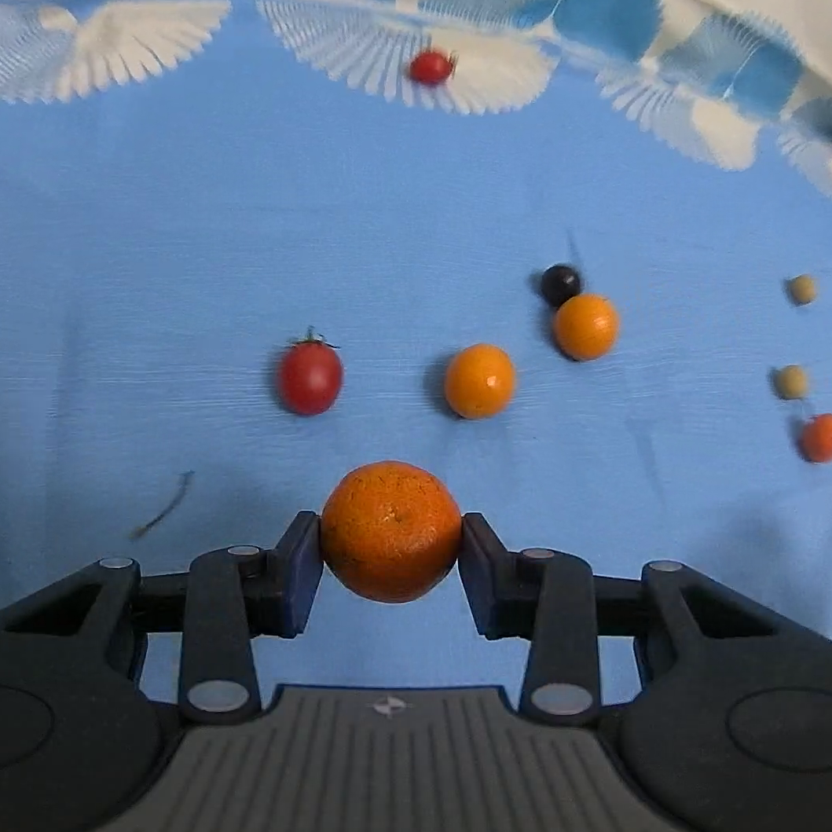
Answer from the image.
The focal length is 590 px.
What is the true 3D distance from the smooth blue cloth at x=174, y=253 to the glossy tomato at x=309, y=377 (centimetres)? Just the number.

11.2

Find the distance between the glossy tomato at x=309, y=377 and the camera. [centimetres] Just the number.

26.4

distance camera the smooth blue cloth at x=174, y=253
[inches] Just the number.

11.7

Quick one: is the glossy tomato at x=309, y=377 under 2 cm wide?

No.

